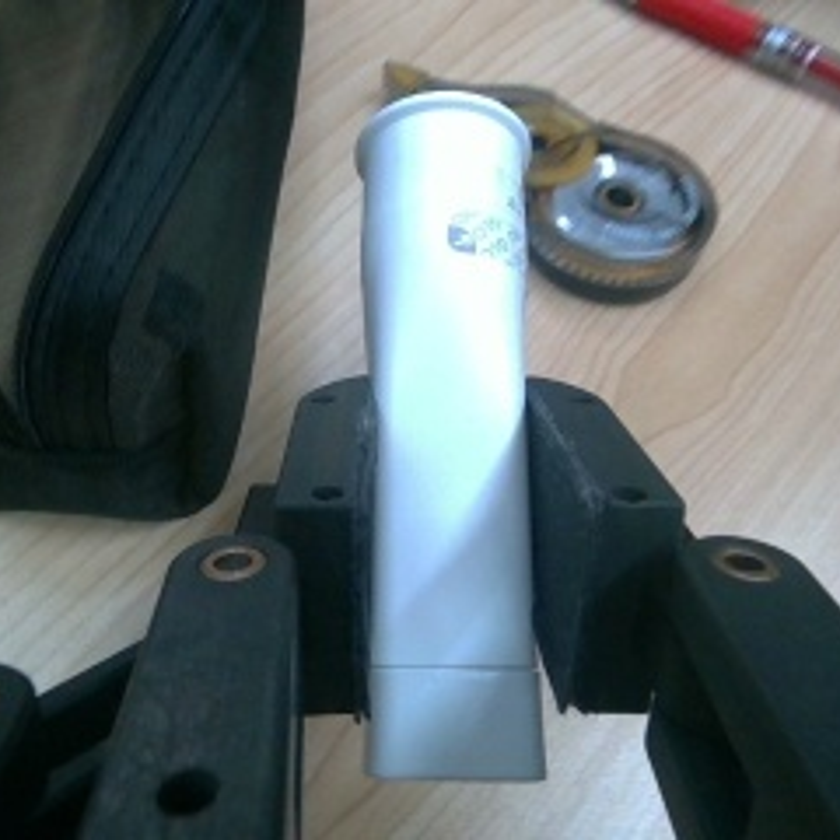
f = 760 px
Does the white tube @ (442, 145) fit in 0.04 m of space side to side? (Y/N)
Y

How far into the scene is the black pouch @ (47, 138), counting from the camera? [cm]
approx. 21.6 cm

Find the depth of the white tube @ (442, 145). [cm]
approx. 11.2 cm

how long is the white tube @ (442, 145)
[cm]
approx. 9.5 cm

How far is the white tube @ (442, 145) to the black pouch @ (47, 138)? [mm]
approx. 152 mm

